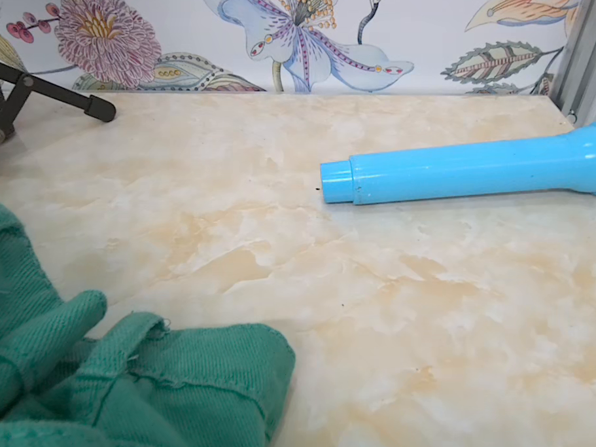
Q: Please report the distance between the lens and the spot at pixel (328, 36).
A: 43.1 cm
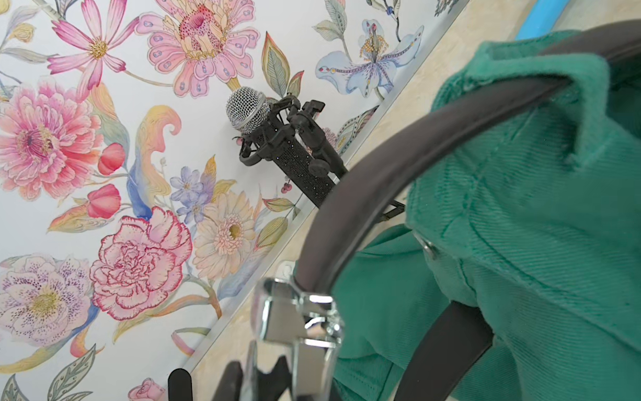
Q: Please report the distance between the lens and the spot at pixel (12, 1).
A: 30.1 cm
